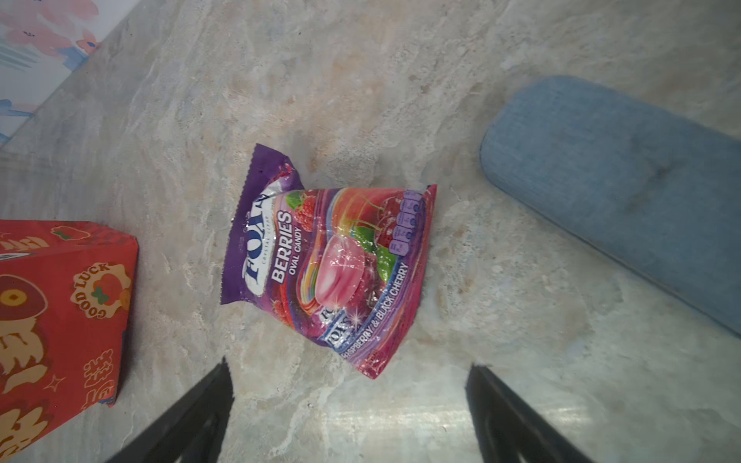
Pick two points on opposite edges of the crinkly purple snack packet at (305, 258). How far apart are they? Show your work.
Actual size ~ 14.6 cm
Endpoints: (229, 241), (421, 285)
Size in pixels = sqrt((421 - 229)**2 + (285 - 241)**2) = 197 px
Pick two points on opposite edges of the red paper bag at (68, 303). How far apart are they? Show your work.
Actual size ~ 21.5 cm
Endpoints: (68, 222), (68, 419)
Size in pixels = 419 - 222 = 197 px
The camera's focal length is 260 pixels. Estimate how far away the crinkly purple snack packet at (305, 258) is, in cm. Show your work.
Distance = focal length * actual size / size in pixels = 260 * 14.6 / 197 = 19.3 cm
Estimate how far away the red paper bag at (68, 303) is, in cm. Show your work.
Distance = focal length * actual size / size in pixels = 260 * 21.5 / 197 = 28.4 cm
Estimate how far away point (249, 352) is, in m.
0.246
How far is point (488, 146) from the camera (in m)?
0.149
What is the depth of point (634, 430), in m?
0.139
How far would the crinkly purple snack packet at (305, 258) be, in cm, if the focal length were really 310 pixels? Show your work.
Distance = focal length * actual size / size in pixels = 310 * 14.6 / 197 = 23.0 cm
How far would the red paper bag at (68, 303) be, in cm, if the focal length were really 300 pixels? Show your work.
Distance = focal length * actual size / size in pixels = 300 * 21.5 / 197 = 32.7 cm
